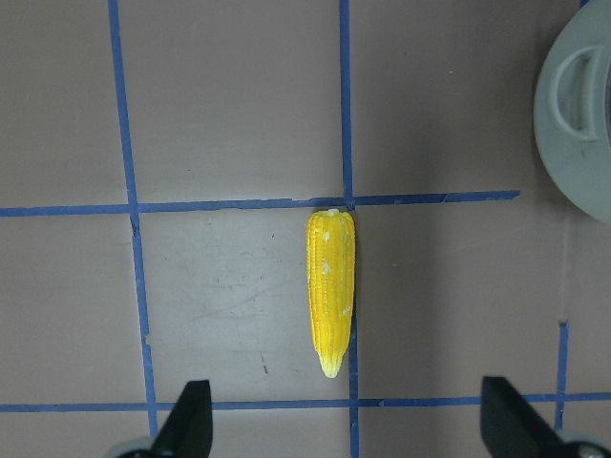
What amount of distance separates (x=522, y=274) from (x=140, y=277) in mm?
427

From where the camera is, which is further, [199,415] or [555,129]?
[555,129]

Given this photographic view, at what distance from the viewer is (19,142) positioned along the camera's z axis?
47.9 centimetres

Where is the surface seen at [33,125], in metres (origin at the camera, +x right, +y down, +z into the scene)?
(-0.298, -0.111, 0.475)

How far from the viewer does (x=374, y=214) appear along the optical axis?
48.3 centimetres

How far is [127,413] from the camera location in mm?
527

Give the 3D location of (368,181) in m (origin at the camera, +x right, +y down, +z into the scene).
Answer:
(0.064, -0.050, 0.478)

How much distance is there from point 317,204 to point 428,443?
31.4 cm

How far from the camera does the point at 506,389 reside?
0.13 meters

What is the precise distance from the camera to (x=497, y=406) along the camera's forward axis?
132 millimetres

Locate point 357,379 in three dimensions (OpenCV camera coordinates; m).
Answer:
(0.056, 0.176, 0.514)

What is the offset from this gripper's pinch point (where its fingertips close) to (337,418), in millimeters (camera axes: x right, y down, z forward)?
(21, 167, 362)

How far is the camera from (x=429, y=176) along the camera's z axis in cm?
47.5

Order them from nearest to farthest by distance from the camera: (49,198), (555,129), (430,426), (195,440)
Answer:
(195,440)
(555,129)
(49,198)
(430,426)

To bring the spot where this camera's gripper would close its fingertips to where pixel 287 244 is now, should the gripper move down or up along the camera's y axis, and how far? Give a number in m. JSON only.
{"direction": "up", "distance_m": 0.040}

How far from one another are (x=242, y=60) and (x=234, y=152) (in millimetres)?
95

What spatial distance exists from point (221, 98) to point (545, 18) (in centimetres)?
34.1

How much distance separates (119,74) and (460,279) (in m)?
0.43

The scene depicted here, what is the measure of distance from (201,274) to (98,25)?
0.930 feet

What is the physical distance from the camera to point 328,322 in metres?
0.45

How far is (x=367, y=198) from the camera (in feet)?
1.58

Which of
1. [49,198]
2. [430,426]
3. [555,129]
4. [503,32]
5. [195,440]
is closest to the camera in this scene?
[195,440]

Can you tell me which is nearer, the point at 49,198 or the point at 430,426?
the point at 49,198

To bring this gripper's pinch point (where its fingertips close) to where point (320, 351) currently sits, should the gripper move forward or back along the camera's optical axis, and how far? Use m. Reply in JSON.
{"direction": "forward", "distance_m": 0.302}

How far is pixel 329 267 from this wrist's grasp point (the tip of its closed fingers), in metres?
0.28

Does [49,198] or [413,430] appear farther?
[413,430]

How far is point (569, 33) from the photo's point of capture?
1.271 ft
